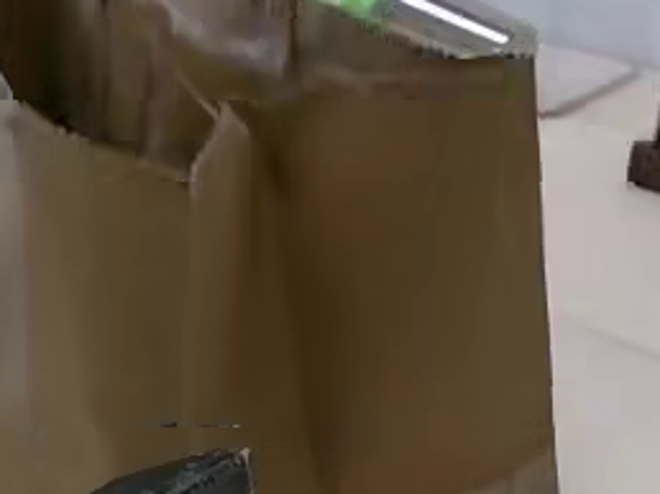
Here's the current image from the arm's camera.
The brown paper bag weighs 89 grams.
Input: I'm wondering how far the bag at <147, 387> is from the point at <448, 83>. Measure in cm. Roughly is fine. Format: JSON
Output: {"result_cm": 7}
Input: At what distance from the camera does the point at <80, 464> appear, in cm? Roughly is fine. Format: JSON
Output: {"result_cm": 17}
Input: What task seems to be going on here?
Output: possibly handling or packing a paper bag
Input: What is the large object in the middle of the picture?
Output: a brown paper bag
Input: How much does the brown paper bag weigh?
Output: The brown paper bag weighs 89 grams.
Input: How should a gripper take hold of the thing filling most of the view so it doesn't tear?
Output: Pinch it gently near its top edge and lift slowly, since paper tears easily.
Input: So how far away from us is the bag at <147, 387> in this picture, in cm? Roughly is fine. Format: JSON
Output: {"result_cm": 16}
